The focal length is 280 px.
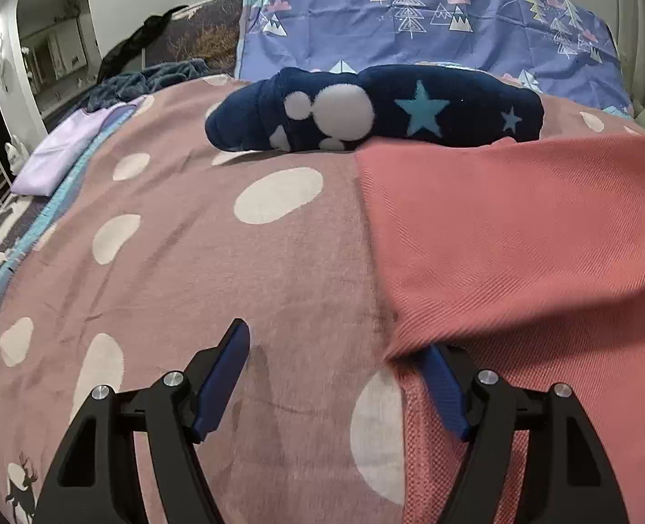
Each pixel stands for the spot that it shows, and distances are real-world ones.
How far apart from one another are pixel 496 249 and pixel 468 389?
0.09m

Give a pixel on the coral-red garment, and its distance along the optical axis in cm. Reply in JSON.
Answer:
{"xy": [527, 236], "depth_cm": 12.5}

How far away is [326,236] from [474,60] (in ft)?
2.82

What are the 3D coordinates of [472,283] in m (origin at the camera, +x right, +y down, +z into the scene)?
(0.067, 0.010, 0.113)

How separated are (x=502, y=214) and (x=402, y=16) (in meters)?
0.86

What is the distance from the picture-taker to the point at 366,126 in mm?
254

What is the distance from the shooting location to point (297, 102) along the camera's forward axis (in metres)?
0.25

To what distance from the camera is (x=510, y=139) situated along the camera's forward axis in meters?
0.21

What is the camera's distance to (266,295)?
147mm

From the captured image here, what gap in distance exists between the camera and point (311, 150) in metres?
0.29

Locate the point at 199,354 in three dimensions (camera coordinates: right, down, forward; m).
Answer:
(-0.044, 0.033, 0.090)

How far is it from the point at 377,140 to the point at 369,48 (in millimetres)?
652

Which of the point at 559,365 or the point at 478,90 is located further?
the point at 478,90

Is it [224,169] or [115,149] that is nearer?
[224,169]

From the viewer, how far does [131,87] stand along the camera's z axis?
0.60 meters

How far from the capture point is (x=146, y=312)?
152 mm

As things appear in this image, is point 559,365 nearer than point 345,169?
Yes

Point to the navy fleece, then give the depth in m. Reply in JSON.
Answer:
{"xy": [381, 113], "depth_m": 0.242}

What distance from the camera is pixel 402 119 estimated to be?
0.24 m

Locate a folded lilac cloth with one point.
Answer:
(62,154)
